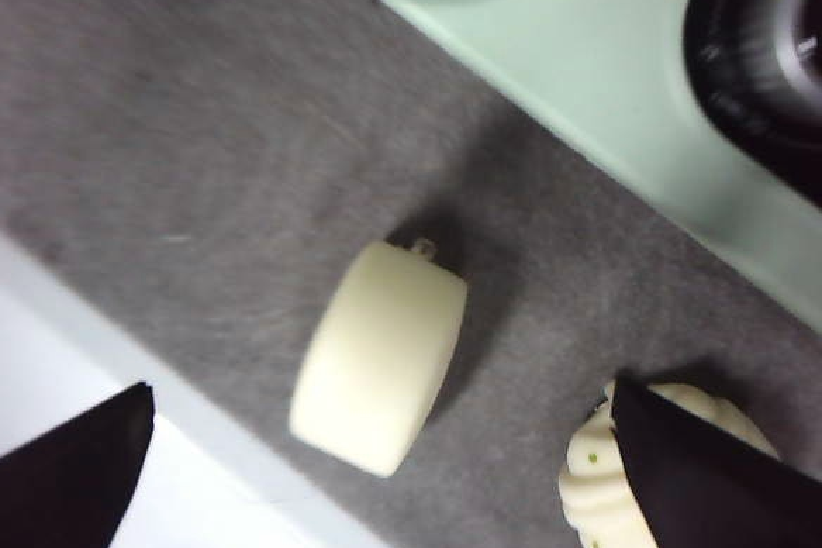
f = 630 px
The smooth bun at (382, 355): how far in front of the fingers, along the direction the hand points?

0.037 m

